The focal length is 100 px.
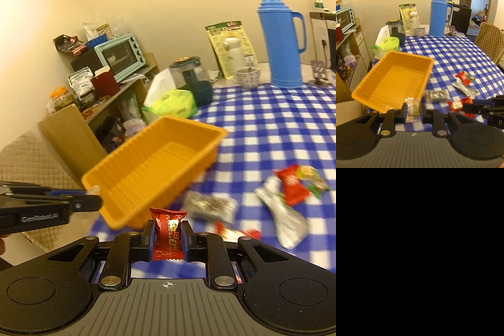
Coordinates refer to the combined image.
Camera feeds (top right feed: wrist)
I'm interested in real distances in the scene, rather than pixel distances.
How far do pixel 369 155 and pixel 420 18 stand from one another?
4.909 feet

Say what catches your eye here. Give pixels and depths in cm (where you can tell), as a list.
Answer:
- silver packet (465,88): 35.0 cm
- cup (419,31): 62.1 cm
- toaster oven (344,18): 66.3 cm
- clear-wrapped brown snack (413,110)
- dark packet (435,96): 32.2 cm
- empty orange tray (395,82): 37.7 cm

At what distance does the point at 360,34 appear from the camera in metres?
1.02

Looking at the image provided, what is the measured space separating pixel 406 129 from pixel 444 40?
25.18 inches

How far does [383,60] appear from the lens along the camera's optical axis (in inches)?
14.65

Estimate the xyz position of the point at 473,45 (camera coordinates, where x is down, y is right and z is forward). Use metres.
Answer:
(-0.306, 0.442, 0.657)

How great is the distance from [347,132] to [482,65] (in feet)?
2.09

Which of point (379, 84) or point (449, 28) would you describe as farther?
point (449, 28)

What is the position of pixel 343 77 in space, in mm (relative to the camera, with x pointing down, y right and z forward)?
(-58, -706, 686)

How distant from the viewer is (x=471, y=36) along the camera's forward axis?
292.4cm

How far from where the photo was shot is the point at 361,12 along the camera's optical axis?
847mm

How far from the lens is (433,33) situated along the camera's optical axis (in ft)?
2.23

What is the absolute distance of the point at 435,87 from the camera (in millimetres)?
373

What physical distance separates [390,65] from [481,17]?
501.8cm

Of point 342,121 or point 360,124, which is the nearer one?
point 360,124

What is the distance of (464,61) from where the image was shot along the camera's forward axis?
502 mm

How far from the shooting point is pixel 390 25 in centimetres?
44.6

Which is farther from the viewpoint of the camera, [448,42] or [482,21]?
[482,21]
